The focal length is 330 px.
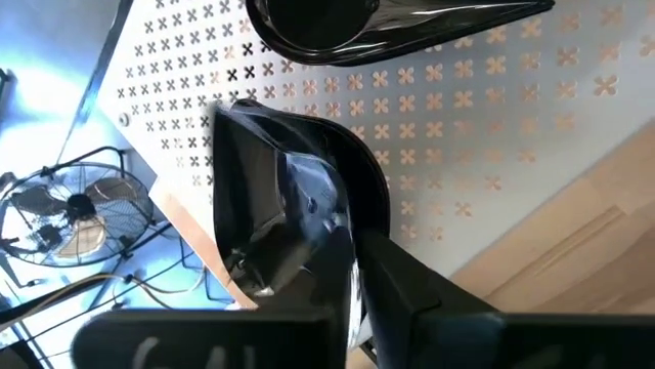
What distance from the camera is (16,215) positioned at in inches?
56.91

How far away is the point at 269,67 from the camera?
0.17 m

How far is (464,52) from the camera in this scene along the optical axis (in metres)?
0.13

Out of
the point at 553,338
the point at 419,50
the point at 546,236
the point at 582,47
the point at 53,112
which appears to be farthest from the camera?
the point at 53,112

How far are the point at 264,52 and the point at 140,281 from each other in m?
2.02

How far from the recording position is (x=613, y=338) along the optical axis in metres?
0.04

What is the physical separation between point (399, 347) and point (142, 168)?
1878mm

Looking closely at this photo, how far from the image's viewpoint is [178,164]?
20.2 cm

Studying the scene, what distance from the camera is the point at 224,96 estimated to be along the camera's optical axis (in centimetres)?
17.9

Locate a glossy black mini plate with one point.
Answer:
(292,190)

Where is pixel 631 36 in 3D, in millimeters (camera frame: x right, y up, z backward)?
(97, 48, -106)

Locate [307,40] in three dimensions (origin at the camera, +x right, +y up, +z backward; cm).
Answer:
(-0.9, 5.6, -12.7)

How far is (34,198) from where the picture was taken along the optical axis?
1.44 meters

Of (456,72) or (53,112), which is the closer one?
(456,72)

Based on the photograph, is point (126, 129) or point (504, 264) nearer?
point (126, 129)

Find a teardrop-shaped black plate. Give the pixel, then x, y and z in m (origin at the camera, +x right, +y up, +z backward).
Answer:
[348,25], at (0.007, 0.061, -0.124)

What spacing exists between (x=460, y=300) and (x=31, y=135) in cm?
287.7

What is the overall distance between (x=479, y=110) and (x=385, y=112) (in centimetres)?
3.8

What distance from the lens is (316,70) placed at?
0.509ft
